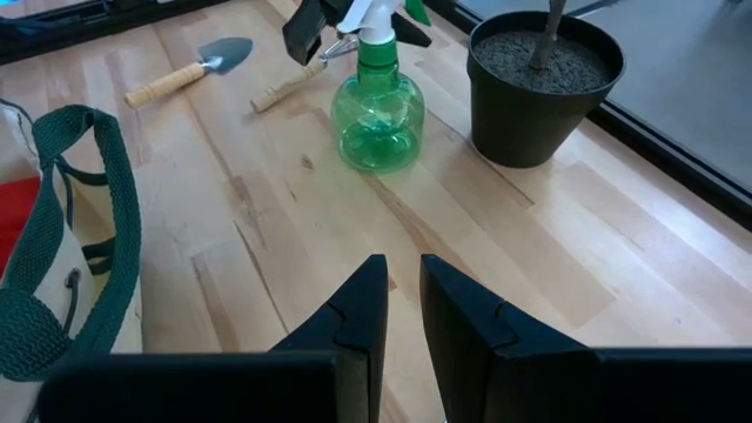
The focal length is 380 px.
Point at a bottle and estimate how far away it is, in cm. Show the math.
Location: (377, 103)
Edges: (341, 86), (417, 86)
Apparent size = 417 − 341 = 76 px
Actual size ≈ 6.7 cm
Depth = focal length × actual size ÷ apparent size = 380 × 6.7 ÷ 76 = 33.5 cm
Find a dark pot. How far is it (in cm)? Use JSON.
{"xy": [525, 119], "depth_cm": 29.7}
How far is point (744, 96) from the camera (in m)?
1.763
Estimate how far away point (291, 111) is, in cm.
41.6
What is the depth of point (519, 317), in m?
0.070
